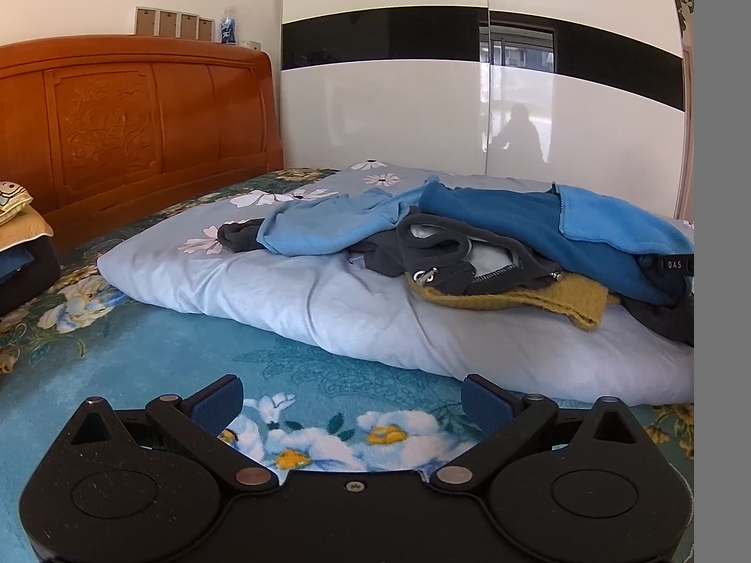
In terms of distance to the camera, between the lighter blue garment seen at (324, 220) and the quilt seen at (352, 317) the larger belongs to the lighter blue garment.
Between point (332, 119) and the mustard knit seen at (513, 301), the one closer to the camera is the mustard knit seen at (513, 301).
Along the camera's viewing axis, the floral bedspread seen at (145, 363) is 33 centimetres out.
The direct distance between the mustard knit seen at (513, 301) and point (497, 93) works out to 139 centimetres.
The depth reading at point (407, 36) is 131 centimetres.
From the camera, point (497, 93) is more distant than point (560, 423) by 119 centimetres.
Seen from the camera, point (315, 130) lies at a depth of 166 centimetres.
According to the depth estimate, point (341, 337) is 33 centimetres from the camera.
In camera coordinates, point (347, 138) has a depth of 162 centimetres.
